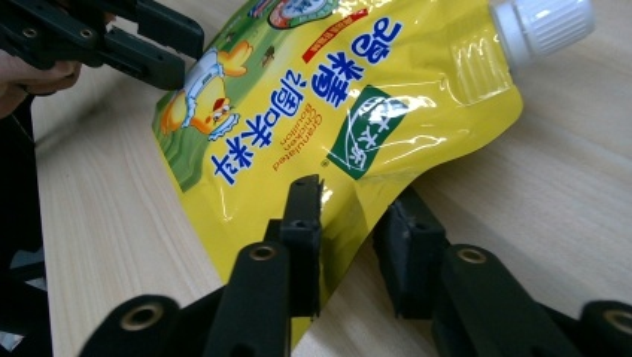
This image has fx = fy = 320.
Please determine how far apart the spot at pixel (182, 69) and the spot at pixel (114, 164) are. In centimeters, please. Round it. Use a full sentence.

The 3D distance between the spot at pixel (182, 69) and the spot at pixel (114, 164) comes to 10 centimeters.

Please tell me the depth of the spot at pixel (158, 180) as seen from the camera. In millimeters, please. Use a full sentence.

Seen from the camera, the spot at pixel (158, 180) lies at a depth of 196 millimeters.

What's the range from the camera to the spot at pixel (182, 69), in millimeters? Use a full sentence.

In this image, the depth of the spot at pixel (182, 69) is roughly 181 millimeters.

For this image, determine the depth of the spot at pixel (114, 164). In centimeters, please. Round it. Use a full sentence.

The camera sees the spot at pixel (114, 164) at a depth of 23 centimeters.

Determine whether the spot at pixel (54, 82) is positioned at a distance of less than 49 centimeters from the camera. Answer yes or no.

yes

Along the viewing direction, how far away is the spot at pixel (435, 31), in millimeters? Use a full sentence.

From the lens, the spot at pixel (435, 31) is about 92 millimeters away.

